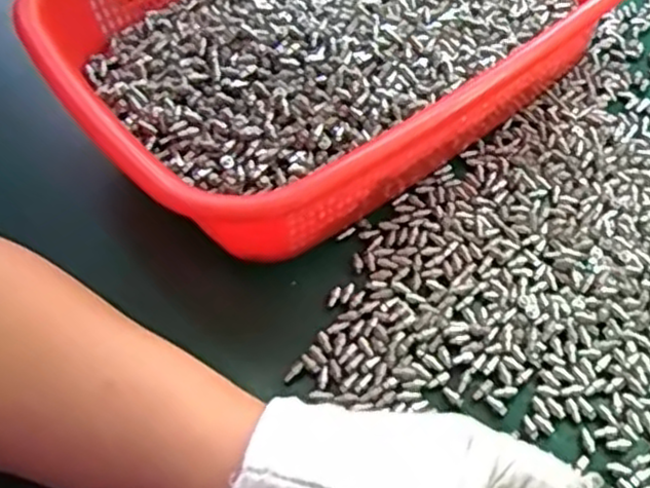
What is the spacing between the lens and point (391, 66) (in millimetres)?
370

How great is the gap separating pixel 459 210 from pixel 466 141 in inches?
1.50

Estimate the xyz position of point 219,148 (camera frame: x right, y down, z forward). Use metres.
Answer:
(-0.048, -0.046, 0.361)

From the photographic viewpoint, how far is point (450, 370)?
1.050 feet

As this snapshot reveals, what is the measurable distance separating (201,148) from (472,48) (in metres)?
0.152

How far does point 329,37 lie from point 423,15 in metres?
0.058

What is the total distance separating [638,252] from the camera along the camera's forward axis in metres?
0.333

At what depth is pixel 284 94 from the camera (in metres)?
0.361

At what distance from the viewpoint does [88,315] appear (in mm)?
285

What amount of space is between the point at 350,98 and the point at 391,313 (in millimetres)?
107

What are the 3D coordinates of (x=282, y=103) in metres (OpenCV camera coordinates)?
(-0.019, -0.068, 0.361)

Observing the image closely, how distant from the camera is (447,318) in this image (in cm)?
33.1

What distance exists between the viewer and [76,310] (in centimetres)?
28.7

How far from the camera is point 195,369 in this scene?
10.52 inches

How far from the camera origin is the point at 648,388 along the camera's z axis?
30.4 centimetres

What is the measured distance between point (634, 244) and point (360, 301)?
0.132 meters

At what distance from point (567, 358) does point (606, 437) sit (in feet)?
0.117

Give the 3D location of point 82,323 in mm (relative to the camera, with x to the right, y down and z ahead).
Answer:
(-82, 26, 283)
